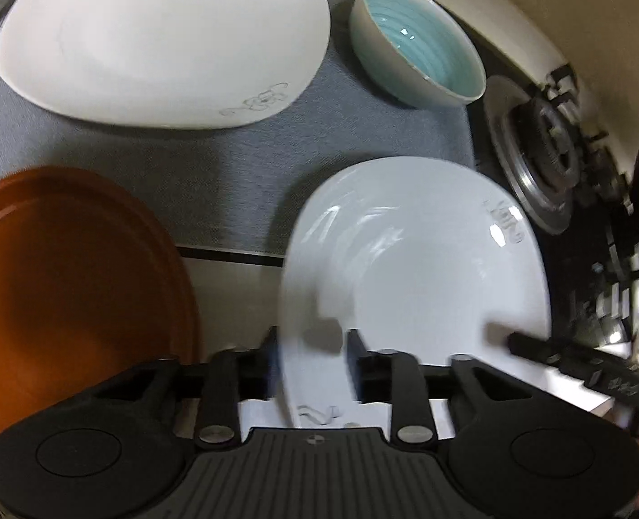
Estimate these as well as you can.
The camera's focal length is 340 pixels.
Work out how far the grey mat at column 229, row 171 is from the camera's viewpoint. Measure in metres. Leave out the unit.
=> 0.165
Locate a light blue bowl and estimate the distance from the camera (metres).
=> column 419, row 40, 0.242m
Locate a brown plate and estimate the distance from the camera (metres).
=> column 63, row 288, 0.117m
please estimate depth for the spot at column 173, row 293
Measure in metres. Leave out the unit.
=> 0.137
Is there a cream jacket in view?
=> No.
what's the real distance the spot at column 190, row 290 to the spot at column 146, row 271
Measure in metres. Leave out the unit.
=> 0.023
